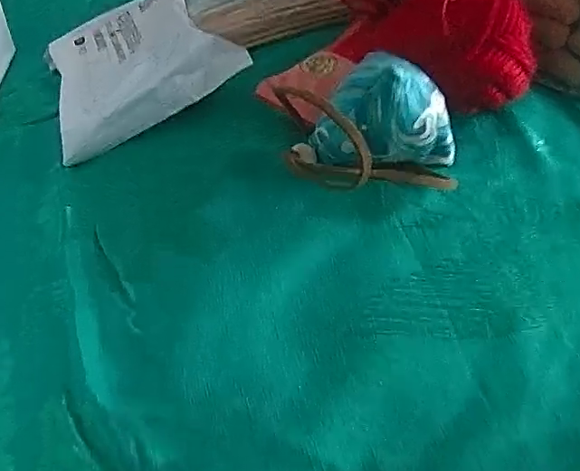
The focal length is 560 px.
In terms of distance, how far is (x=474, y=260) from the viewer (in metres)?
0.17

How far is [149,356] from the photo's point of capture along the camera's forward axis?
0.15m

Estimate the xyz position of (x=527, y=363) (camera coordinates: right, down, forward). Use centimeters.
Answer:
(6.6, 3.4, 14.2)

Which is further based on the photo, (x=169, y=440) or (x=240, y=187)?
(x=240, y=187)

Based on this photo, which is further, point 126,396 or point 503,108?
point 503,108

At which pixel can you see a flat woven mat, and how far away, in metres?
(266, 8), 0.262 metres

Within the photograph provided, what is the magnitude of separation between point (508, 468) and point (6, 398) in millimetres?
140

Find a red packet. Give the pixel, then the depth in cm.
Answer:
(309, 72), 21.2 cm

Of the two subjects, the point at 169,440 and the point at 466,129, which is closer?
the point at 169,440

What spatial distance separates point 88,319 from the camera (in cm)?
15.9

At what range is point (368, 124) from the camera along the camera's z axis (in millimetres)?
180

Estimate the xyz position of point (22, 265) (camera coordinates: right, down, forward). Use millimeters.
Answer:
(-93, 5, 178)

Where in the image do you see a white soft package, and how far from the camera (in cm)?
[134, 68], 21.5 cm

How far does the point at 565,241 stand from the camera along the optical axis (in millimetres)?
174

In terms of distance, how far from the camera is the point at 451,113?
225 mm

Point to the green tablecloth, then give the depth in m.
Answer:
[347, 362], 0.145 m

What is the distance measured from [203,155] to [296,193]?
4.3 centimetres

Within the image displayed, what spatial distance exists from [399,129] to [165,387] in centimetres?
10.8

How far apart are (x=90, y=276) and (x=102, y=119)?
0.07 m

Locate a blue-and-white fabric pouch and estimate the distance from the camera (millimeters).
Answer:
[390,110], 176 millimeters

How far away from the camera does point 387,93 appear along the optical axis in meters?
0.17

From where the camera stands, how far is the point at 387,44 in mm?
206
